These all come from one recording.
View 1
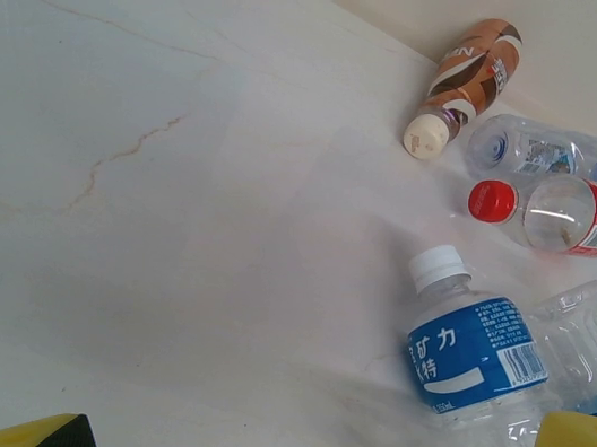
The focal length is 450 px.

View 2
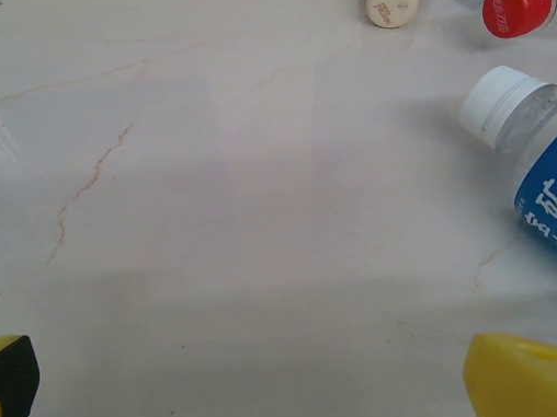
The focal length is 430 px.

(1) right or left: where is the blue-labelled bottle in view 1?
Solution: right
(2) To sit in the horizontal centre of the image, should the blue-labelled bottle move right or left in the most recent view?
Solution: left
